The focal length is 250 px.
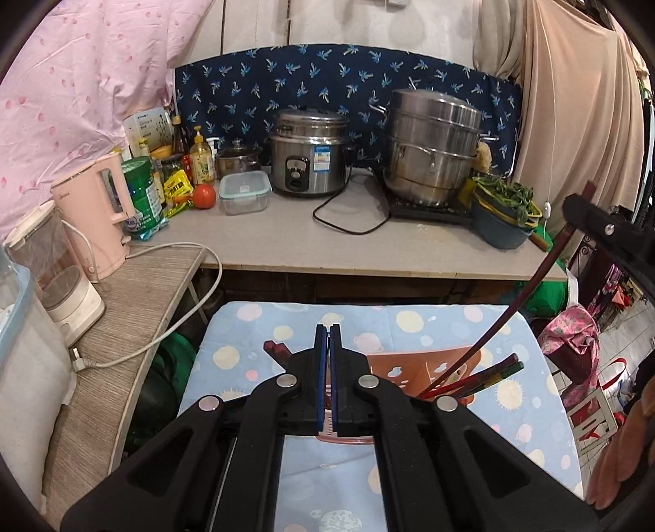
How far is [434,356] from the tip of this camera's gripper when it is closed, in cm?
17.6

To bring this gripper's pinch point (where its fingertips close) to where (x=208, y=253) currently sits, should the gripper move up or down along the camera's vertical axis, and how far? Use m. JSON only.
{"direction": "up", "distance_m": 0.061}

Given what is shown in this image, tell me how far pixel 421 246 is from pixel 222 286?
1.844 feet

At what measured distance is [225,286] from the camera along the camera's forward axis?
695 millimetres

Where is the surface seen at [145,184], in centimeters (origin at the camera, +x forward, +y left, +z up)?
(48.8, 46.0, 20.3)

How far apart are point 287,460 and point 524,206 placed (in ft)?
2.437

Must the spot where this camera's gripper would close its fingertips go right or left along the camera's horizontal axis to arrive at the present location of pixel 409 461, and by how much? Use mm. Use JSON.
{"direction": "right", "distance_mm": 19}

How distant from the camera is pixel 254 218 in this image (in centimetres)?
65.2

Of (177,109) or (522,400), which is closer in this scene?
(522,400)

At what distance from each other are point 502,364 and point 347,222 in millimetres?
546

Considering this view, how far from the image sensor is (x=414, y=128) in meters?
0.556

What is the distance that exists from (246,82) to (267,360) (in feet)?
3.088

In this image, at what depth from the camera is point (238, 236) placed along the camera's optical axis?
0.584 meters

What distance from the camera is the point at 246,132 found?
0.889m

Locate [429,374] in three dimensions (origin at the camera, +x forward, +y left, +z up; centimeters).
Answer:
(24.2, -11.0, -12.0)

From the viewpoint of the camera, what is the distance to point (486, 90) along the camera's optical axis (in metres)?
0.681

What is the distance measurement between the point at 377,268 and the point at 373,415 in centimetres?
46.4

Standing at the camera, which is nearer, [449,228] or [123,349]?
[123,349]

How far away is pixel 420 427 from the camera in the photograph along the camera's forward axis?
0.200 feet

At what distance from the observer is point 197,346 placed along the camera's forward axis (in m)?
0.588

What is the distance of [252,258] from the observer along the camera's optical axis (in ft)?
1.713

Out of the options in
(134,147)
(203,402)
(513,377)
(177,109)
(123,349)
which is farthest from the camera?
(177,109)

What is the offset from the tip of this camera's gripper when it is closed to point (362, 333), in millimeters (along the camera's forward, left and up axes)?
(298, -61, -85)

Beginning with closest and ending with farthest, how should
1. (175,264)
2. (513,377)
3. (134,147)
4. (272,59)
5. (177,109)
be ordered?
(513,377) < (175,264) < (134,147) < (272,59) < (177,109)

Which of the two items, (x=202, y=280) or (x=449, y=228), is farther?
(x=449, y=228)

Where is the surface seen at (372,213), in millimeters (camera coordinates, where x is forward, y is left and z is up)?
(712, -128, 152)

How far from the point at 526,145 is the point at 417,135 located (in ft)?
2.012
